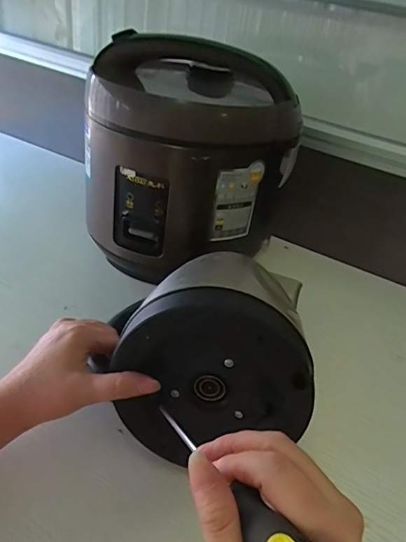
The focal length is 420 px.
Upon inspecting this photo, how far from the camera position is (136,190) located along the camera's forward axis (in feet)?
1.57

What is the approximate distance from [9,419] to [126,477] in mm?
107

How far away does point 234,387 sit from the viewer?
0.31m

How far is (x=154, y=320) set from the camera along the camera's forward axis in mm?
288

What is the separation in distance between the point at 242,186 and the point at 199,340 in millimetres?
240

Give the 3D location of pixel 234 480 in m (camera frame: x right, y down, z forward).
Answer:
(0.016, 0.104, 0.207)

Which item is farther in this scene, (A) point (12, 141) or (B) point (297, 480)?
(A) point (12, 141)

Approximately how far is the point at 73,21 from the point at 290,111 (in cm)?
102.2

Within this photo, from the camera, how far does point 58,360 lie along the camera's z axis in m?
0.31

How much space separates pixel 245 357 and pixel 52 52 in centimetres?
84.3

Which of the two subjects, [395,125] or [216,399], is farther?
[395,125]

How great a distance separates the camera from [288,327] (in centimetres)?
28.5

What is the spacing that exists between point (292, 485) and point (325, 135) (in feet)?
1.70

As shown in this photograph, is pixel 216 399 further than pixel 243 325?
Yes

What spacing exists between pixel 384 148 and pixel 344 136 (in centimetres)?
6.4

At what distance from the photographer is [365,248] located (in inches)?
27.78

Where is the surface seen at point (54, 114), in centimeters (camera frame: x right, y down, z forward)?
(-36.0, -37.8, 101.1)

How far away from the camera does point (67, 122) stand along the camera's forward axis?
1035 mm

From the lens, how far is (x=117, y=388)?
0.30 meters

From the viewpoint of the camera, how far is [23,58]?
2.743 feet

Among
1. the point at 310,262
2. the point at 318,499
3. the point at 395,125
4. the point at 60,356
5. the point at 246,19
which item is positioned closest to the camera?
the point at 318,499

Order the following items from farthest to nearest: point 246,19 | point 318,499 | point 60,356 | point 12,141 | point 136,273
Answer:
point 246,19, point 12,141, point 136,273, point 60,356, point 318,499

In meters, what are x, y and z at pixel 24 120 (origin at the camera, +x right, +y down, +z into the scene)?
(-0.424, -0.357, 0.994)
